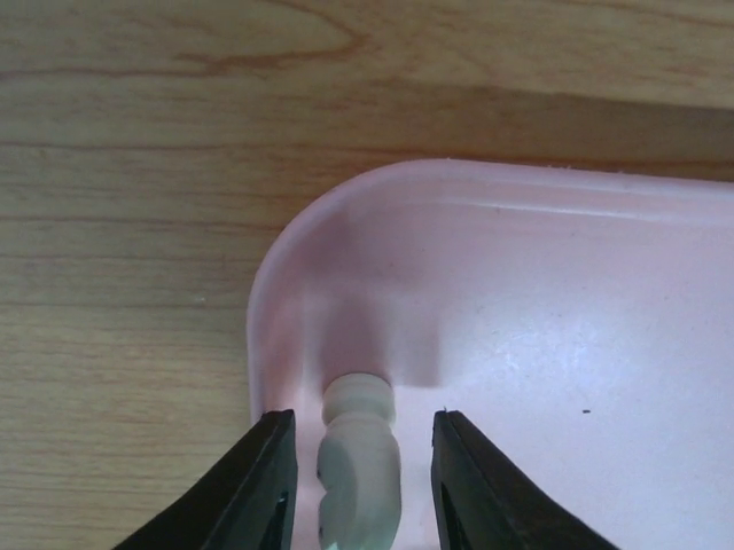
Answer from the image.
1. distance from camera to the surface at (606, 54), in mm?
76 millimeters
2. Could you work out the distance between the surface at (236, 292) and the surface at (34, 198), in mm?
43 millimeters
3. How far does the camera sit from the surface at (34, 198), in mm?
87 millimeters
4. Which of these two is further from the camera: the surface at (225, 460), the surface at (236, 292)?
The surface at (236, 292)
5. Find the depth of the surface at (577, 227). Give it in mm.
88 millimeters
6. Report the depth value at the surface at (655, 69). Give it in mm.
78 millimeters
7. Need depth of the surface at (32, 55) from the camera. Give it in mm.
76 millimeters
